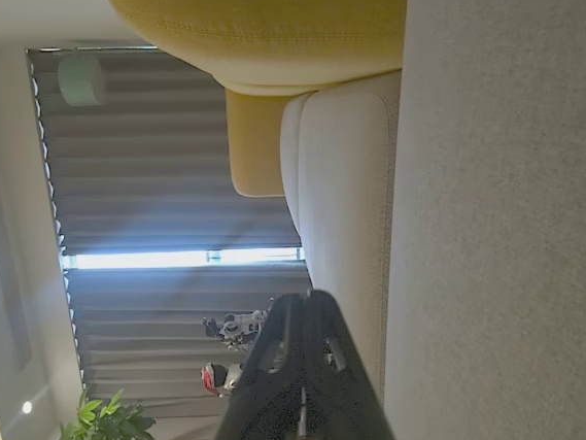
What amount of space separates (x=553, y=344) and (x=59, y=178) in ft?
13.580

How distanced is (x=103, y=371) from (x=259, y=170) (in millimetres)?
2428

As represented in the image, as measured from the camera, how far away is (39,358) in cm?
413.3

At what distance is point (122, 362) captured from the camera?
422.7cm

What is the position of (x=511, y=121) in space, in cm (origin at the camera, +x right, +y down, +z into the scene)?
(9.3, -4.2, 21.9)

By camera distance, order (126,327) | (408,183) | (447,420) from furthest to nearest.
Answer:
(126,327) → (408,183) → (447,420)

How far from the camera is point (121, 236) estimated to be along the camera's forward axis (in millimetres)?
3975

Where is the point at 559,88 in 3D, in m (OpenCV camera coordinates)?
(0.097, -0.048, 0.187)

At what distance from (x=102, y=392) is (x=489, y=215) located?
4.648 m

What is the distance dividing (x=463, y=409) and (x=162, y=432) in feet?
13.751

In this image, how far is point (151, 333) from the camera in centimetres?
417.5

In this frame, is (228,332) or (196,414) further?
(196,414)

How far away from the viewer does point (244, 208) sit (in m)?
3.956

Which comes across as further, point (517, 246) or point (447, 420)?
point (447, 420)

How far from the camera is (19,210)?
3.886 m

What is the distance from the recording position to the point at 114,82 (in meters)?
3.730

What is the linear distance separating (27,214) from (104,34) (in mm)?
1650

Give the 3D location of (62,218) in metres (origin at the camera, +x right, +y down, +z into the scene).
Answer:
(-1.775, -0.003, 3.939)

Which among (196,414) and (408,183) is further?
(196,414)

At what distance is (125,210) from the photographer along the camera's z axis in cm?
393.1

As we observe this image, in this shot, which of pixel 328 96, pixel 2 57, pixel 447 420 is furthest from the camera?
pixel 2 57

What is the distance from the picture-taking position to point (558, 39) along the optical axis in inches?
7.39

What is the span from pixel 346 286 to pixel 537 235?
0.588 metres
